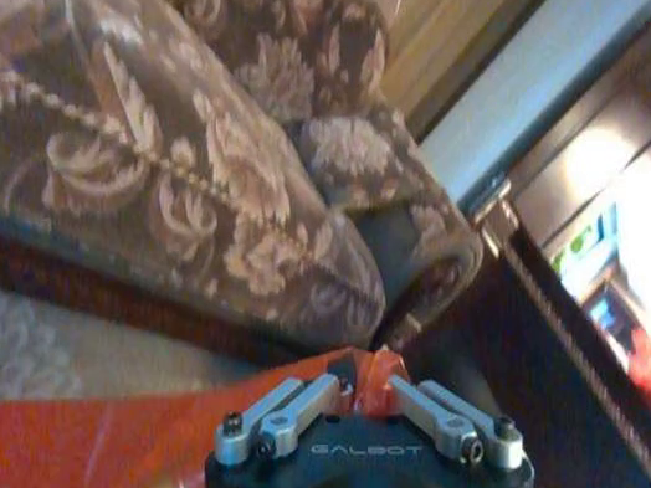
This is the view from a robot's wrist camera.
Q1. How far into the scene is the point at x=509, y=216, counting from the camera?
A1. 93.7 inches

Q2. How far is the point at x=109, y=154 from me, looking through this camera?
A2. 24.4 inches

Q3. Which is closest to the camera between the point at x=514, y=119 and the point at x=497, y=288?
A3. The point at x=497, y=288

